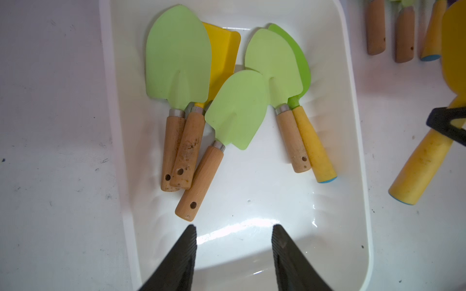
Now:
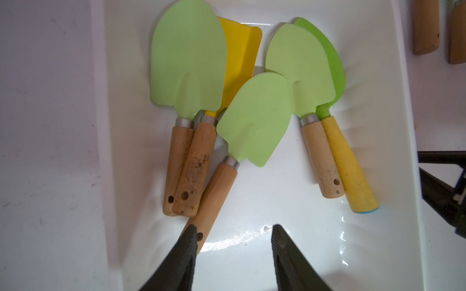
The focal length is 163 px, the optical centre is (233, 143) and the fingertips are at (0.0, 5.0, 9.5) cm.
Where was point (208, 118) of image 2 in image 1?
[198, 109]
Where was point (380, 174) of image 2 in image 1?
[337, 151]
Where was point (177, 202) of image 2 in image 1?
[174, 177]
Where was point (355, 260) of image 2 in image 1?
[322, 224]
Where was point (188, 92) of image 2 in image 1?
[180, 87]
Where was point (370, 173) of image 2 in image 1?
[330, 151]
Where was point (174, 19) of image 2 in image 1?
[166, 24]
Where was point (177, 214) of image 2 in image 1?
[175, 186]
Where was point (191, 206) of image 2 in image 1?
[185, 179]
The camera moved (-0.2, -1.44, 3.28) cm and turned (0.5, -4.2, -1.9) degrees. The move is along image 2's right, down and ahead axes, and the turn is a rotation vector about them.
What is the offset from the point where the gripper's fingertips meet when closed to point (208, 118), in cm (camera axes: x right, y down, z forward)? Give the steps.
In image 1: (198, 109)
Lens distortion: small
Corrected for the turn = (198, 109) rotated by (-0.5, 4.2, 1.9) degrees = (211, 110)
Disparity in y = 110 − 118 = -8 px, too small to triangulate
Estimated depth ≈ 16.1 cm
Right of the camera ≈ -2.4 cm
Down from the camera ≈ -2.3 cm
Offset = (right, down, depth) − fingertips = (-2.4, -2.3, 16.1) − (0.0, 5.0, 9.5) = (-2.4, -7.3, 6.6) cm
Between the fingers? no
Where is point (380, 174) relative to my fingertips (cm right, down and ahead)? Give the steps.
In image 1: (337, 151)
Lens distortion: small
Corrected for the turn = (337, 151) rotated by (-0.5, 4.2, 1.9) degrees = (354, 157)
Disparity in x = 354 − 380 = -26 px
Pixels from centre = 354 − 233 = 121 px
Depth = (focal length × move right − pixels from centre × move ahead) ÷ disparity = (163 × (-0.2) − 121 × 3.28) ÷ (-26) = (-32.6 − 396.88) ÷ (-26) = -429.48 ÷ (-26) = 16.5 cm
Right of the camera ≈ 15.0 cm
Down from the camera ≈ 3.0 cm
Offset = (right, down, depth) − fingertips = (15.0, 3.0, 16.5) − (0.0, 5.0, 9.5) = (15.0, -2.0, 7.0) cm
Between the fingers? no
